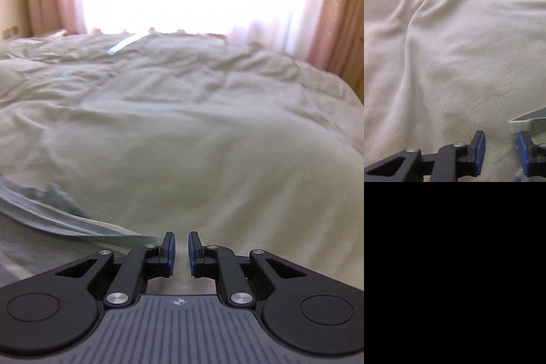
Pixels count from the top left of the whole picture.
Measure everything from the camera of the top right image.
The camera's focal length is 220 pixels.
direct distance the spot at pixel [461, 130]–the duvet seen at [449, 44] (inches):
4.3
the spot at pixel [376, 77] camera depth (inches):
8.7
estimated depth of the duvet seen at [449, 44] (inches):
9.8
